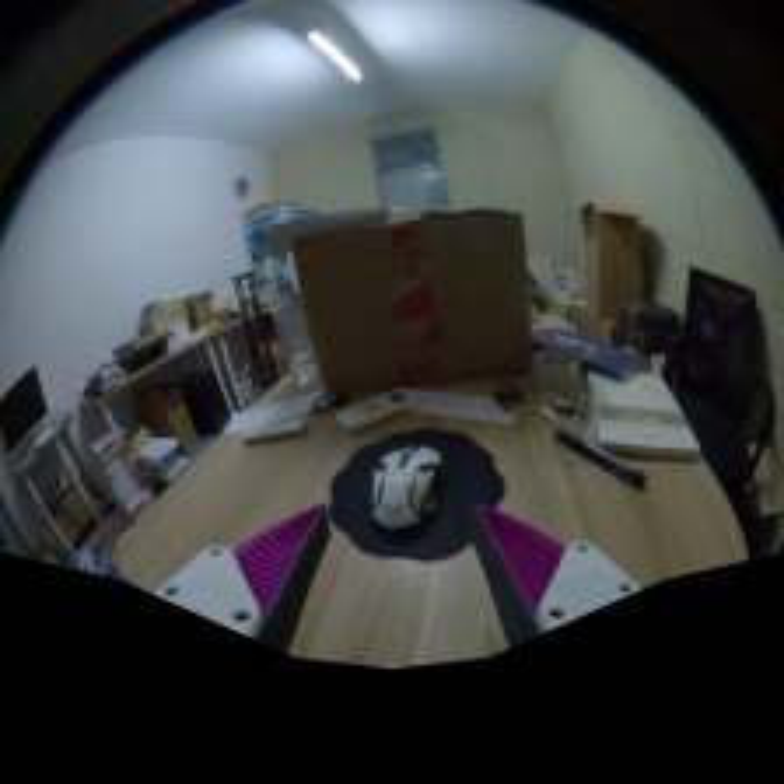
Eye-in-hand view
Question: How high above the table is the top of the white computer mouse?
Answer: 4.6 centimetres

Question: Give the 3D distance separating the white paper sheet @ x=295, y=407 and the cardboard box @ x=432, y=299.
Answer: 33.5 centimetres

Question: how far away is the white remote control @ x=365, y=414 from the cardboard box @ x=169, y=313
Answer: 230.8 centimetres

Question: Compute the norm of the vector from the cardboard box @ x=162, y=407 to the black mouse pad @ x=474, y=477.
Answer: 220.4 centimetres

